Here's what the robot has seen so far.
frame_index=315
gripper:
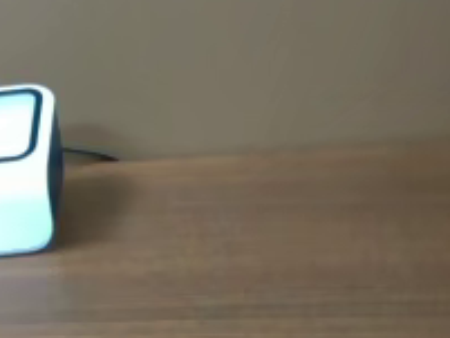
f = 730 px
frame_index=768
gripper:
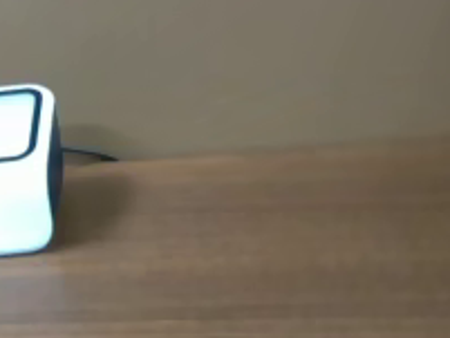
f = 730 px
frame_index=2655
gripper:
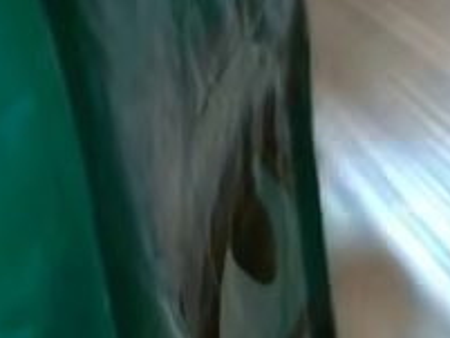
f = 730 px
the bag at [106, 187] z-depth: 6.9 centimetres
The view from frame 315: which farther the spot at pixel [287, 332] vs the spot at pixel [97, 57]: the spot at pixel [97, 57]
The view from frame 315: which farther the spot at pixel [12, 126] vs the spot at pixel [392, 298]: the spot at pixel [12, 126]
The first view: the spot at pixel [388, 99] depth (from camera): 61.3 centimetres
